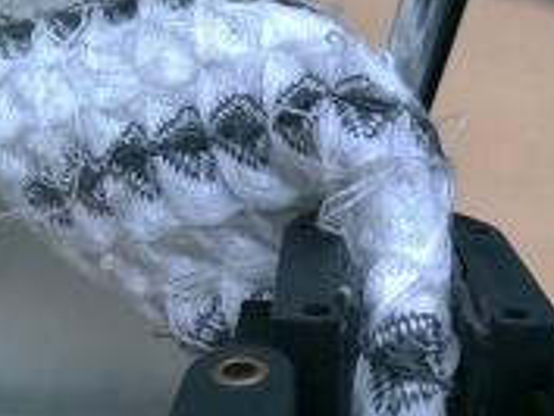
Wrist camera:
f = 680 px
### Which is at a greater distance from the camera, pixel (101,386) or the white knitted cloth at (186,136)?
pixel (101,386)

### Which of pixel (492,64) and pixel (245,370) is at the front, depth-wise?
pixel (245,370)

### Let me know the depth of pixel (380,276). Measure in m. Round it.
0.09 metres

